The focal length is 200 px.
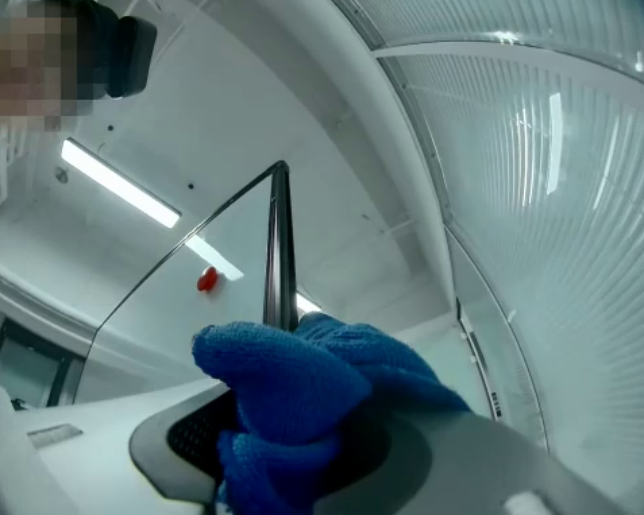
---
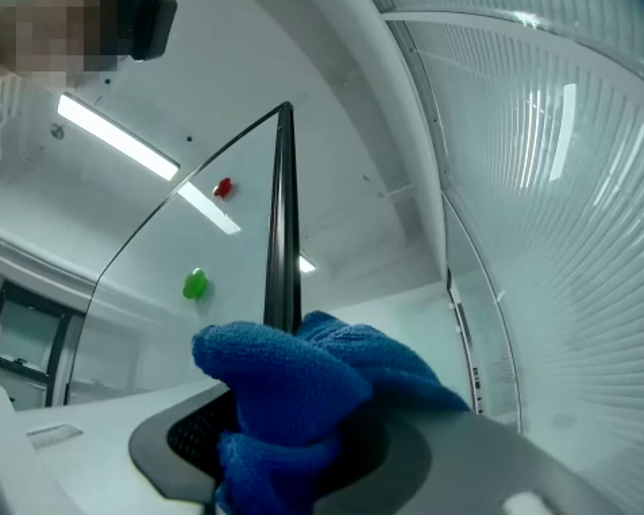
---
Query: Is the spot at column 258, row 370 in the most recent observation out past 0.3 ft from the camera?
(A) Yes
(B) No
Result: B
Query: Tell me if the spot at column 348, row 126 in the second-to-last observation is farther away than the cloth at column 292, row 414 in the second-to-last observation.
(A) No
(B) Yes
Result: B
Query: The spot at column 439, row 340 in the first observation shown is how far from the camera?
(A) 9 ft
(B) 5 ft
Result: A
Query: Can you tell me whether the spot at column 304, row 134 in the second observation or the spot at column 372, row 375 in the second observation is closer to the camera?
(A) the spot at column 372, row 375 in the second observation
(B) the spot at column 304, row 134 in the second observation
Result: A
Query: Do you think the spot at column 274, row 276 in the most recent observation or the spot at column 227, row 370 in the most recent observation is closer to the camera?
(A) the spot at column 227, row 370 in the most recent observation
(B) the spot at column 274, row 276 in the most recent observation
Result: A
